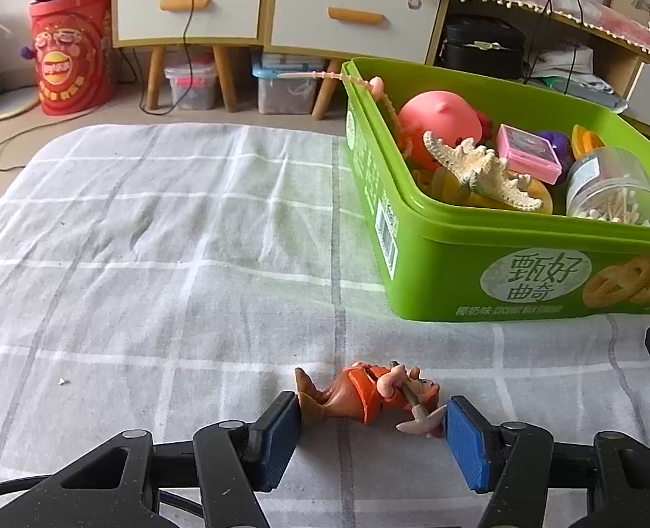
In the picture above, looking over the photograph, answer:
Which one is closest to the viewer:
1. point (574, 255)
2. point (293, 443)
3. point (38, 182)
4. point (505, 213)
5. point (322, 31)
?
point (293, 443)

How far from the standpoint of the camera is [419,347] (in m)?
0.182

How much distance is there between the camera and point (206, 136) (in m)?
0.317

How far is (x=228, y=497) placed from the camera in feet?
0.232

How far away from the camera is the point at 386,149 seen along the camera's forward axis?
19.0 cm

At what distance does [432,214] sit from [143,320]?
5.10 inches

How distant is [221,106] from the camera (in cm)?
108.8

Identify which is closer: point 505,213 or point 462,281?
point 505,213

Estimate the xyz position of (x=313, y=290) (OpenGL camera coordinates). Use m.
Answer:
(-0.005, -0.012, -0.208)

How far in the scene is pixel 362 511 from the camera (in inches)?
5.22

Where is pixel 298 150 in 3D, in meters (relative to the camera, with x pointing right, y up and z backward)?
(-0.020, 0.081, -0.312)

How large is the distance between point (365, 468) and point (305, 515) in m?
0.028

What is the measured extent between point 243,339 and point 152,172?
15.1cm

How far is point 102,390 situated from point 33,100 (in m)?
1.388

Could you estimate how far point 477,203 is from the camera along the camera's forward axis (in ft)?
0.670

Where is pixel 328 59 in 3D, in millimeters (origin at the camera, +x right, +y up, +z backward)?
(-3, 495, -998)

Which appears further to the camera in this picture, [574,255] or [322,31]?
[322,31]

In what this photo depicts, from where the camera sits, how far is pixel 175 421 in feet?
0.499

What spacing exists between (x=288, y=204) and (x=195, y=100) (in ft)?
3.065

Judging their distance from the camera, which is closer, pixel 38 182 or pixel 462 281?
pixel 462 281

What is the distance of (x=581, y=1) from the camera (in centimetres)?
83.3

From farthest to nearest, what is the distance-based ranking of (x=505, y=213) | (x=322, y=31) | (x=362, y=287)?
(x=322, y=31)
(x=362, y=287)
(x=505, y=213)

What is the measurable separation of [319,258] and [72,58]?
1.146 m
